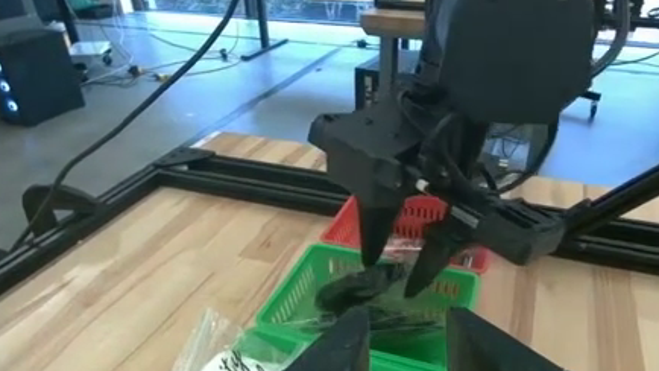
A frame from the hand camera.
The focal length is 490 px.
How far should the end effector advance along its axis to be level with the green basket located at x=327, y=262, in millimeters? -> 317
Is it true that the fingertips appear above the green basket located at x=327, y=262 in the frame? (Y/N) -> N
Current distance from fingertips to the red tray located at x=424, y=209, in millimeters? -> 423
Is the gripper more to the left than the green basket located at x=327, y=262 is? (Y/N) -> N
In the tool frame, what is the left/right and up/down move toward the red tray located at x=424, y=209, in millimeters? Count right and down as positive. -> [47, 90]
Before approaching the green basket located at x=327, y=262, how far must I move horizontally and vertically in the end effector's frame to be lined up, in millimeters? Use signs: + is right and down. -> [-49, 113]
